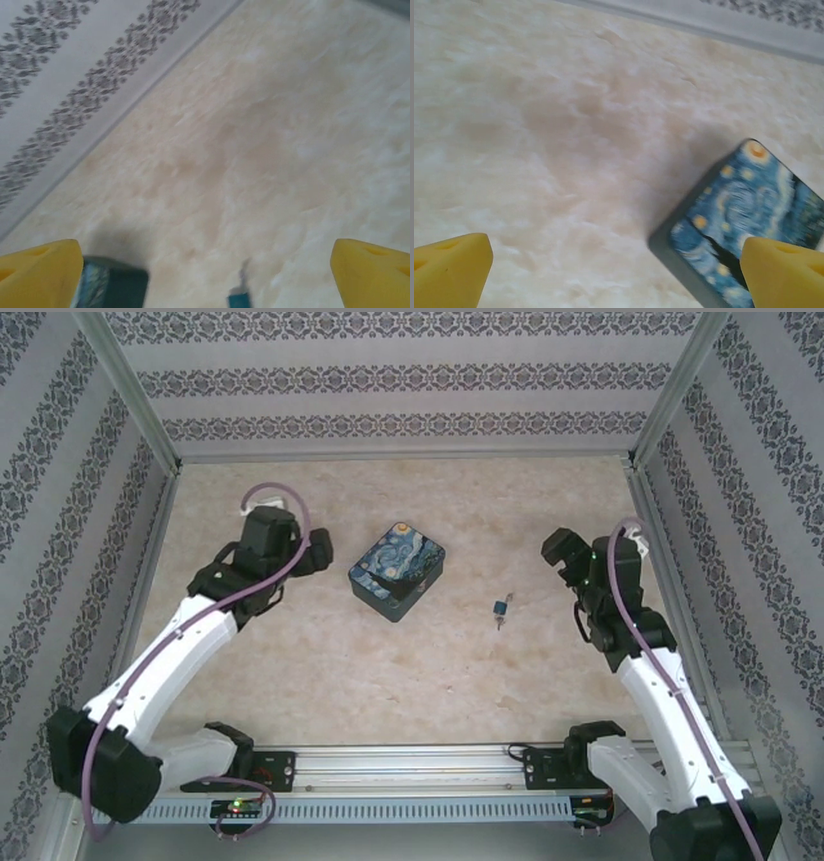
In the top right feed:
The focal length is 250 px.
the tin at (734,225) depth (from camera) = 25.5 centimetres
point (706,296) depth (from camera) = 25.0 centimetres
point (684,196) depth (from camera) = 34.1 centimetres
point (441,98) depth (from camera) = 32.9 centimetres
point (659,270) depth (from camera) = 29.7 centimetres
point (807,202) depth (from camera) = 28.2 centimetres
